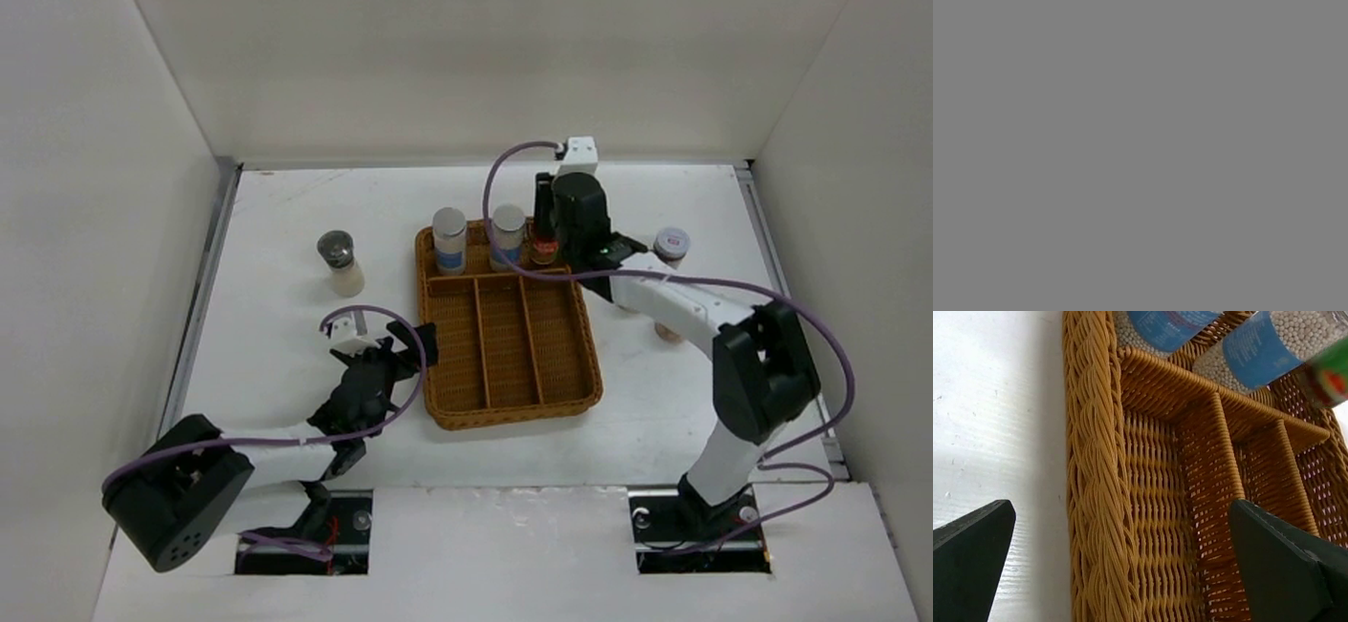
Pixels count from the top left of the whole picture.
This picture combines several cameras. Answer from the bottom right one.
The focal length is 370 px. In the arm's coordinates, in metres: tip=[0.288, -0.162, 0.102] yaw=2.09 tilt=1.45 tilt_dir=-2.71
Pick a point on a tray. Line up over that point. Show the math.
Tray: at (1158, 520)
Spot straight below the gripper: (1031, 561)
Gap right in the image ~ 0.085 m
Gap up in the image ~ 0.042 m
Image right, in the arm's axes = (cos(yaw), sin(yaw)) = (cos(2.09), sin(2.09)) = (-0.496, 0.868)
Image up, in the arm's axes = (-sin(yaw), cos(yaw)) = (-0.868, -0.496)
Move = gap right * image right + gap up * image up = 0.085 * (-0.496, 0.868) + 0.042 * (-0.868, -0.496) = (-0.079, 0.053) m
Target = tip + move = (0.288, -0.162) + (-0.079, 0.053) = (0.209, -0.109) m
Distance to move = sqrt((-0.079)**2 + 0.053**2) = 0.095 m
Lined up to begin with (within 0.02 m)? 0.095 >= 0.02, so no
